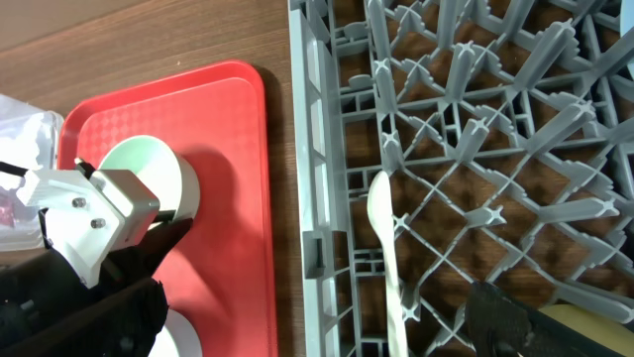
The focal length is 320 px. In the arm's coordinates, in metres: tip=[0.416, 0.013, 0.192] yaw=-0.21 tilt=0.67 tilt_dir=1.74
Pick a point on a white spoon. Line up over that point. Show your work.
White spoon: pixel (389, 256)
Going straight down, the gripper lands at: (377, 259)
Error right in the picture ≈ 0.012 m
Error up in the picture ≈ 0.005 m
Picture right, in the arm's axes = (cos(yaw), sin(yaw)) = (cos(-0.21), sin(-0.21)) = (0.978, -0.208)
Picture up, in the arm's axes = (-sin(yaw), cos(yaw)) = (0.208, 0.978)
Move = error right · picture right + error up · picture up = 0.012 · (0.978, -0.208) + 0.005 · (0.208, 0.978) = (0.013, 0.002) m
Target = tip + move = (0.416, 0.013) + (0.013, 0.002) = (0.429, 0.015) m
Length of the move = √(0.013² + 0.002²) = 0.013 m
Already lined up (within 0.02 m)? 0.013 < 0.02, so yes
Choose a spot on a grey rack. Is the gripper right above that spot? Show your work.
Grey rack: pixel (309, 129)
Going straight down, the gripper lands at: (377, 259)
Error right in the picture ≈ -0.035 m
Error up in the picture ≈ 0.091 m
Picture right, in the arm's axes = (cos(yaw), sin(yaw)) = (cos(-0.21), sin(-0.21)) = (0.978, -0.208)
Picture up, in the arm's axes = (-sin(yaw), cos(yaw)) = (0.208, 0.978)
Move = error right · picture right + error up · picture up = -0.035 · (0.978, -0.208) + 0.091 · (0.208, 0.978) = (-0.015, 0.096) m
Target = tip + move = (0.416, 0.013) + (-0.015, 0.096) = (0.401, 0.109) m
Length of the move = √((-0.015)² + 0.096²) = 0.097 m
Lined up (within 0.02 m)? 0.097 ≥ 0.02, so no
